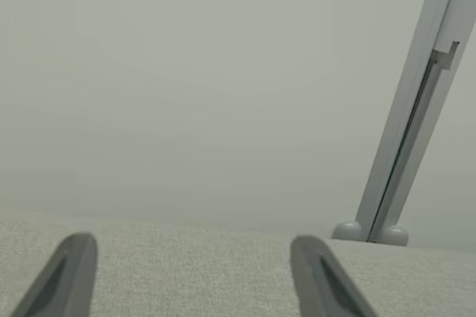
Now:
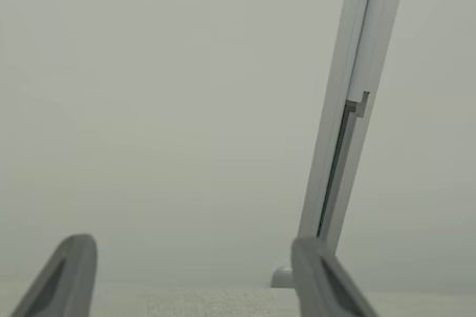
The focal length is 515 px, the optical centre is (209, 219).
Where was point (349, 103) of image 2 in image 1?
[435, 53]
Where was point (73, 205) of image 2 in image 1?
[139, 144]
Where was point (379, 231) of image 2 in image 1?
[450, 191]
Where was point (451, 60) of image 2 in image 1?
out of view
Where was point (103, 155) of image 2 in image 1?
[172, 95]
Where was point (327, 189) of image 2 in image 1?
[400, 144]
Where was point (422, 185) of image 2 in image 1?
out of view
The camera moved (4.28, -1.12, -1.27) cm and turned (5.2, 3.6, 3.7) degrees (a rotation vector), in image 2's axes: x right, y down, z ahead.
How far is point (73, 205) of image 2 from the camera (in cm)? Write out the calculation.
Match in image 1: (139, 144)
Lens distortion: small
Without the rotation = (139, 144) rotated by (-5.2, -3.6, -3.7) degrees = (103, 196)
Shift in x = 103 - 73 = 30 px
Pixels from centre = 103 - 209 = -106 px
Depth = (focal length × move right - pixels from centre × move ahead) / shift = (515 × 4.28 - (-106) × (-1.27)) / 30 = (2204.2 - 134.62) / 30 = 2069.58 / 30 = 69.0 cm
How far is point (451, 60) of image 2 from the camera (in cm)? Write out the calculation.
Match in image 1: out of view, so can't triangulate
Depth ≈ 66.1 cm
